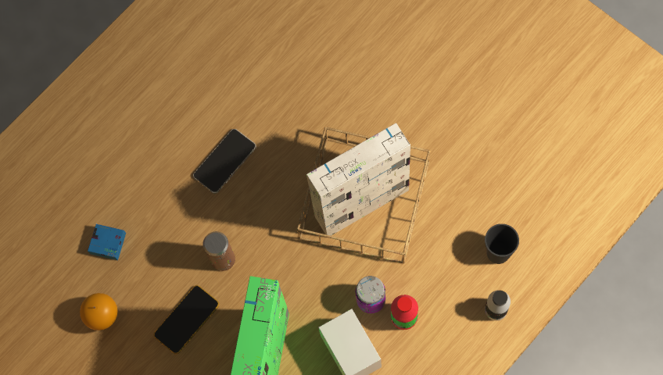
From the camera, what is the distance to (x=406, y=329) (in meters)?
2.785

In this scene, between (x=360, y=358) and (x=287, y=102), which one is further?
(x=287, y=102)

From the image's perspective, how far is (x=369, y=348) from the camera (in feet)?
8.808

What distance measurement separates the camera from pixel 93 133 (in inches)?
116.45

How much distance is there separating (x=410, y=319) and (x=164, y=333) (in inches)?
20.74

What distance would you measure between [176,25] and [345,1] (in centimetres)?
39.3

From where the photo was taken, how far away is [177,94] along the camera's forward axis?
117.21 inches

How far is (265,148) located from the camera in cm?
292.8

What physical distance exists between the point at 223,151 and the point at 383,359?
58.3cm

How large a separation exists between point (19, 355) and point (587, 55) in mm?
1410

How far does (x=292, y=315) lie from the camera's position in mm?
2809

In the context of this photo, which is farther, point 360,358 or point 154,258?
point 154,258

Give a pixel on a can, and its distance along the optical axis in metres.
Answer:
(219,251), 2.721 metres

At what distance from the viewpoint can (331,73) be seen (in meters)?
2.976

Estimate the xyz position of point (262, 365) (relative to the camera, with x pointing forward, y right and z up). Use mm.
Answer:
(2489, -130, -335)

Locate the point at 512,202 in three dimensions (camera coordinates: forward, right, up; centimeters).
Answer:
(286.4, 39.3, -3.3)

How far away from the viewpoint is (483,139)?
114.62 inches

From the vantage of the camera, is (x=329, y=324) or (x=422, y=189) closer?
(x=329, y=324)
